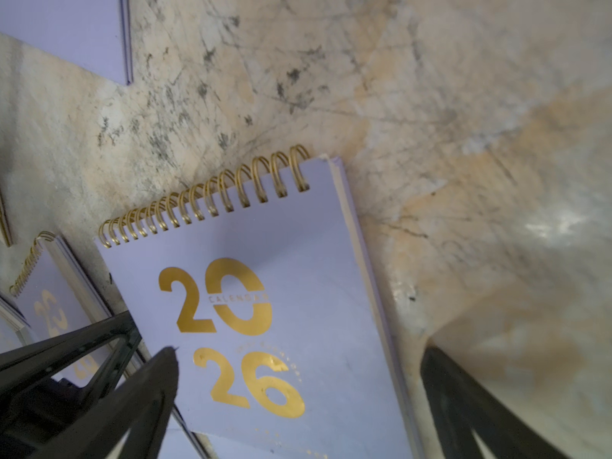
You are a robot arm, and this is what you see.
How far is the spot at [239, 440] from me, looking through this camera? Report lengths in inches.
6
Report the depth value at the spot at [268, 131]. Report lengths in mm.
94
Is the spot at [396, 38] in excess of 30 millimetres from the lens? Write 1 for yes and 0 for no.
1
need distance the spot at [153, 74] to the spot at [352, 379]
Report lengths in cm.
14
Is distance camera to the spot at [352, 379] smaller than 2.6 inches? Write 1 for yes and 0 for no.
0
